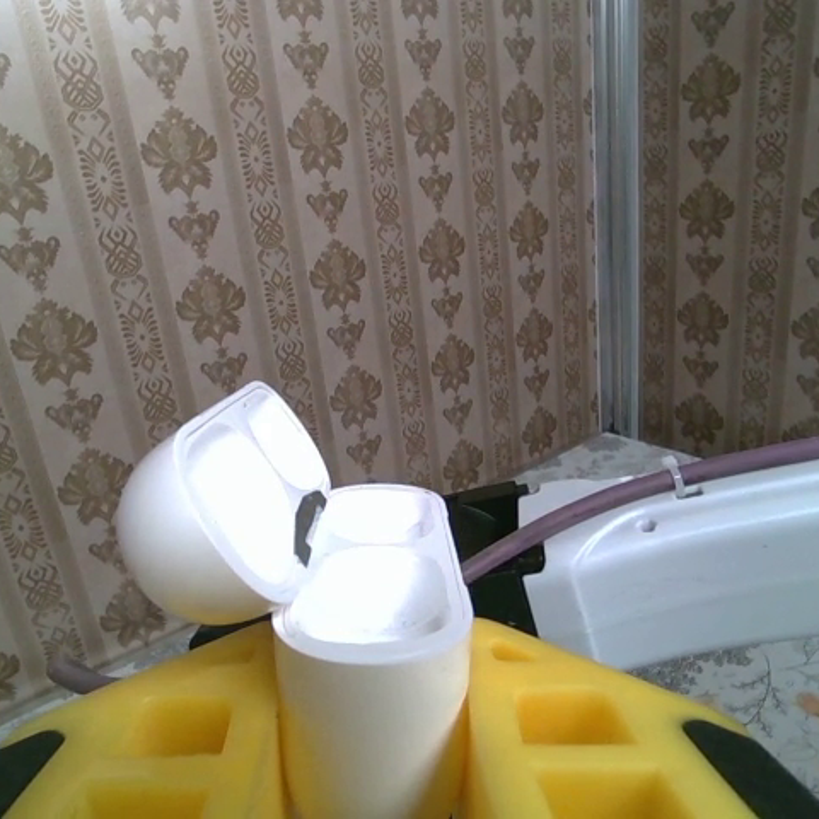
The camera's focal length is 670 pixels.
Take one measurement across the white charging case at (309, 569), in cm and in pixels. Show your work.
Actual size ≈ 4.9 cm
Opposite edges: (201, 414), (460, 785)
Apparent size = √((460 − 201)² + (785 − 414)²) = 452 px
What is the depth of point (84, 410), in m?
0.582
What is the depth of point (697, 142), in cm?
78.0
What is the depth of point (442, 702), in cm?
6.5
